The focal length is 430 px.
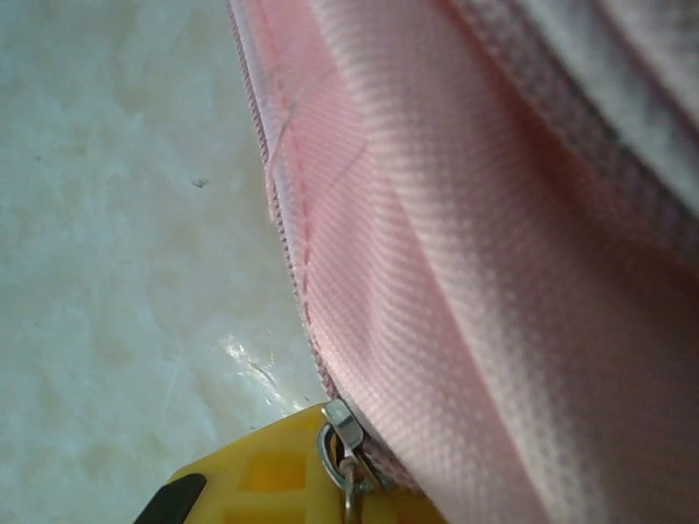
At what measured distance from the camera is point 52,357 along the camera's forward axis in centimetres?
17.9

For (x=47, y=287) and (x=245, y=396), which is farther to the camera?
(x=47, y=287)

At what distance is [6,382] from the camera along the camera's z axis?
0.607ft

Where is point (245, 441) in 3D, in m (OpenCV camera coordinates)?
(-0.018, 0.030, 0.074)

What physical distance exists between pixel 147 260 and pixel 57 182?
0.209ft

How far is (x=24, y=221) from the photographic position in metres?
0.19

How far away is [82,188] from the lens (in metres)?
0.18

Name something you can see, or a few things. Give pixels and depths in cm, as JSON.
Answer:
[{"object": "pink fabric", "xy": [460, 273], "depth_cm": 5.8}]

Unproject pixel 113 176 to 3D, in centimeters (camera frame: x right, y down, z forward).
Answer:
(-10.0, -3.8, 18.0)

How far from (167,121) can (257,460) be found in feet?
0.49

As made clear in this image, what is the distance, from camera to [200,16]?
0.17m

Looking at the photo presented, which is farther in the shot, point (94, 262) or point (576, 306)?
point (94, 262)

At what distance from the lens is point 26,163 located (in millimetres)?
196

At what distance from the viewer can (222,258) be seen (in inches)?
6.30

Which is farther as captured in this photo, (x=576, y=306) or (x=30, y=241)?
(x=30, y=241)

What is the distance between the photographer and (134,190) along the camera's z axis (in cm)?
17.5

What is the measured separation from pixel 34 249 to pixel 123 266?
0.169 ft

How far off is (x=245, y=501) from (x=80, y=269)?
16.0cm
